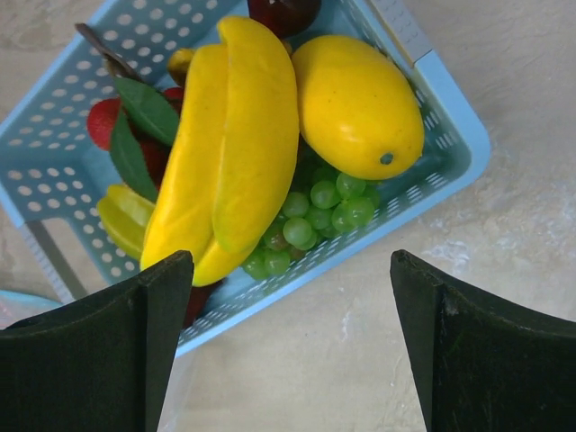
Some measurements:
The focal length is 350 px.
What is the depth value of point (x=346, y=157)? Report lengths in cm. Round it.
19 cm.
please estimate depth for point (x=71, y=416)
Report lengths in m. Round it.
0.07 m.
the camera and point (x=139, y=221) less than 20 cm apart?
No.
